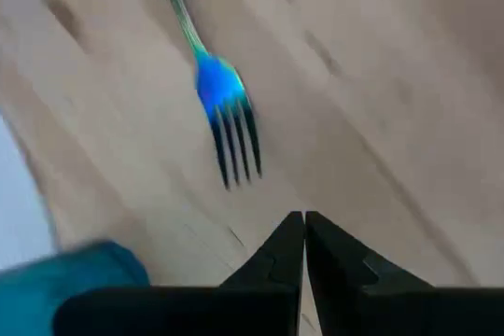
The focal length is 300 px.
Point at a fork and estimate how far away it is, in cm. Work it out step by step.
Pixel: (220, 88)
Endpoints: (199, 95), (242, 82)
Span in the image = sqrt((242 - 199)^2 + (95 - 82)^2) = 45 px
True span ≈ 2.5 cm
Depth = focal length * true span / span in the image = 300 * 2.5 / 45 = 16.7 cm
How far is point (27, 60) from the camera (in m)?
0.182
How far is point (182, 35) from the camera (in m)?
0.159
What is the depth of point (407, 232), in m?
0.149
